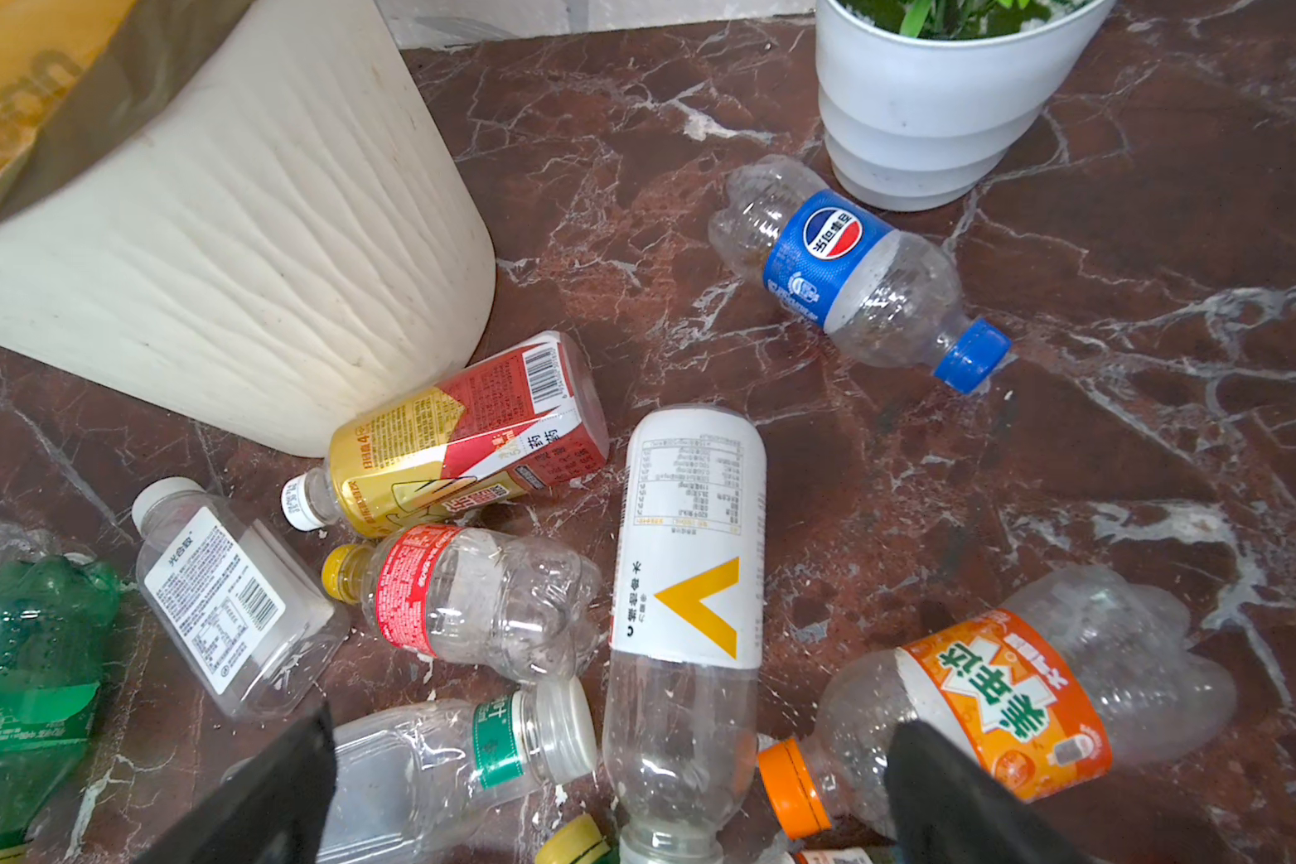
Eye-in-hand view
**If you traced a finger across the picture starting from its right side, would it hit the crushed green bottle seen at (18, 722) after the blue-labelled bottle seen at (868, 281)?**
yes

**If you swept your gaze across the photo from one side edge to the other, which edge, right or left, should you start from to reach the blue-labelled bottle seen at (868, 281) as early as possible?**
right

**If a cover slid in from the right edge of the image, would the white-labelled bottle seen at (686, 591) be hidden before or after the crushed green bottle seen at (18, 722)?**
before

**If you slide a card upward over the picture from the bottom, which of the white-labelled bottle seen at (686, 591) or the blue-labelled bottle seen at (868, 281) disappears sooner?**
the white-labelled bottle

